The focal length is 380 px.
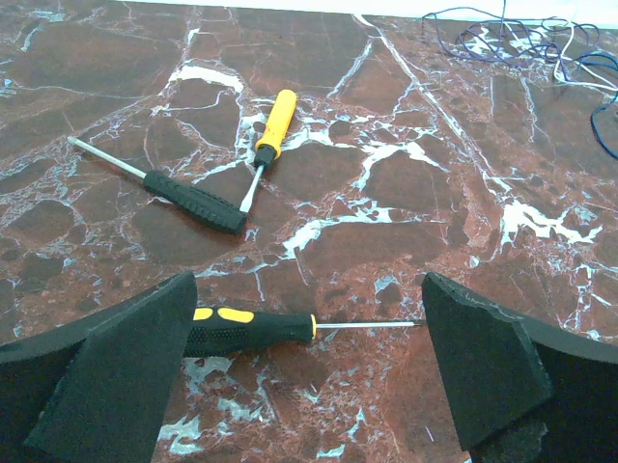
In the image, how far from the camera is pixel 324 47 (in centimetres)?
38.2

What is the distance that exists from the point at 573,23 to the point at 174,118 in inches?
20.73

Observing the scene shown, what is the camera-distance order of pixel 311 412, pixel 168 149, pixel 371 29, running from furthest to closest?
pixel 371 29 > pixel 168 149 > pixel 311 412

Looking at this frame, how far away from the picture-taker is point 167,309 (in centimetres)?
12.1

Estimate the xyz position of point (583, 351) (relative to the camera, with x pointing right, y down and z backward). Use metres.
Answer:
(0.052, 0.023, -0.071)

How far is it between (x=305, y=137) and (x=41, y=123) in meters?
0.199

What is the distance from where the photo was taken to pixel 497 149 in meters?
0.334

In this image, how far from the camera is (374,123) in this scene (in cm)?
32.9

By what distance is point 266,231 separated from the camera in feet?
0.833

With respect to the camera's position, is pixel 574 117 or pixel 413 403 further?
pixel 574 117

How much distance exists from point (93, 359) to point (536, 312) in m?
0.260

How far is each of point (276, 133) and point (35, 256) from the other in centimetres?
17.5

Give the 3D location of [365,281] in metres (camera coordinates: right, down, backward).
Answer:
(0.036, 0.031, -0.244)

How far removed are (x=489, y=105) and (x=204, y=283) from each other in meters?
0.317

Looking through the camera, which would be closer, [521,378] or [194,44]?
[521,378]

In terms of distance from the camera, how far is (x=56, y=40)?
0.332 m

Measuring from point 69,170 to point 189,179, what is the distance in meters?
0.082

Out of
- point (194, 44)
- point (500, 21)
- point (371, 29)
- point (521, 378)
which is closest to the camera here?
point (521, 378)

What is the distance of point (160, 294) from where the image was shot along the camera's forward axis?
0.384 ft

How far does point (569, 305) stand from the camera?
0.837 ft

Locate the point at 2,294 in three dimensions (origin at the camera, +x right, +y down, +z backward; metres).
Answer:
(-0.172, 0.035, -0.208)

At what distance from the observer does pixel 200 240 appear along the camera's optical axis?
24.3 cm

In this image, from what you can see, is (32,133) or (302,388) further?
(32,133)
